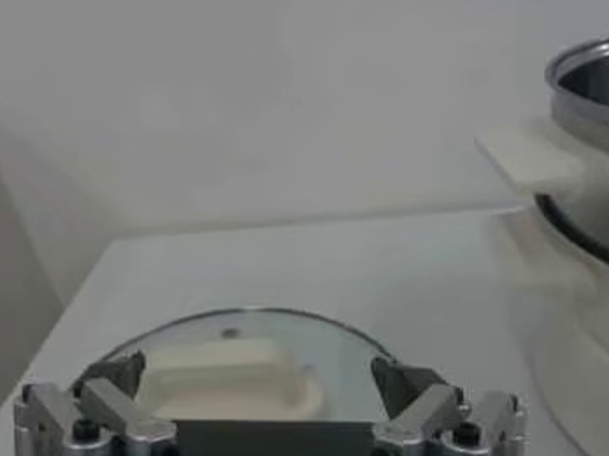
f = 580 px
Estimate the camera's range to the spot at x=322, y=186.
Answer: 26.8 inches
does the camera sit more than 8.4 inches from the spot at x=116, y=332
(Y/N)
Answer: Y
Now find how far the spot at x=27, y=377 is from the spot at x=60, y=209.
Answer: 11.2 inches
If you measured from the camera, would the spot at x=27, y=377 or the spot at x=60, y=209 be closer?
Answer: the spot at x=27, y=377
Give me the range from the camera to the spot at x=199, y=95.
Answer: 25.5 inches
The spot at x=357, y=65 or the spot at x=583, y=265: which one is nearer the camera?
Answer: the spot at x=583, y=265
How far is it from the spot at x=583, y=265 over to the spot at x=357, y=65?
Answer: 15.2 inches
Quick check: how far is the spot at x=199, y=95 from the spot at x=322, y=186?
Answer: 6.9 inches
